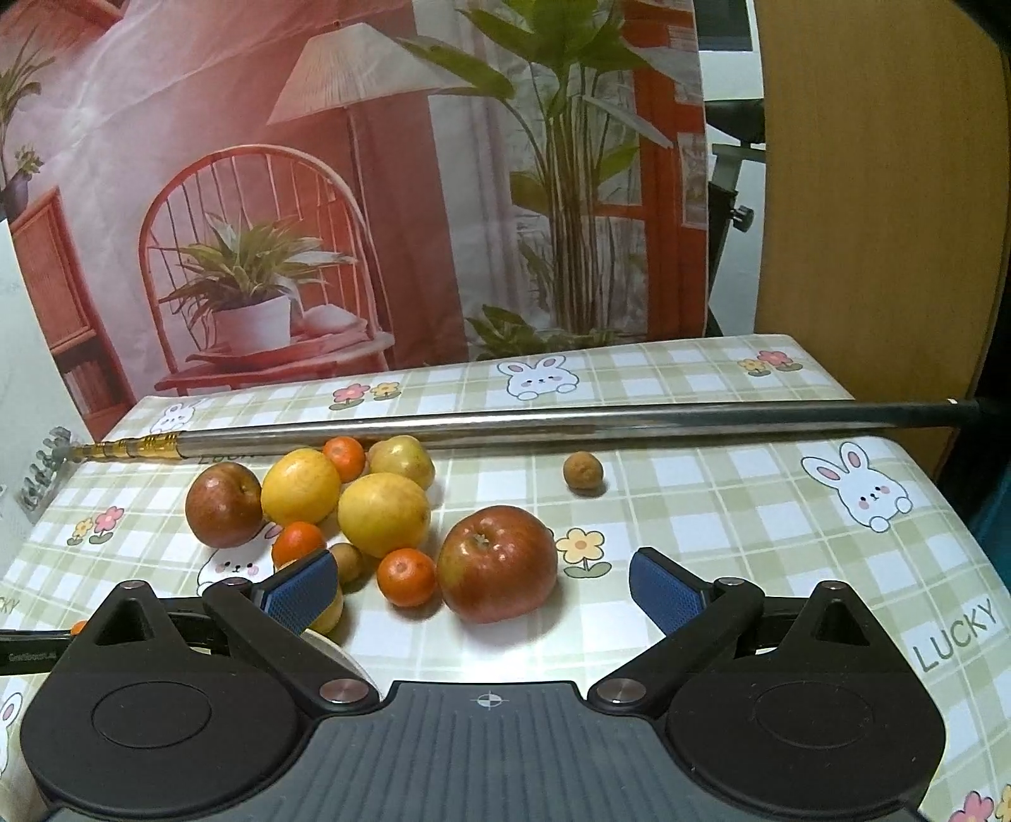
On the horizontal interval spanning the centers of the red apple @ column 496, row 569 and the brown fruit @ column 222, row 501, which end, right or left, is the brown fruit @ column 222, row 501 at?
left
Does a leftward nudge carry the brown fruit @ column 222, row 501 away from the centre or toward the centre of the image?
away from the centre
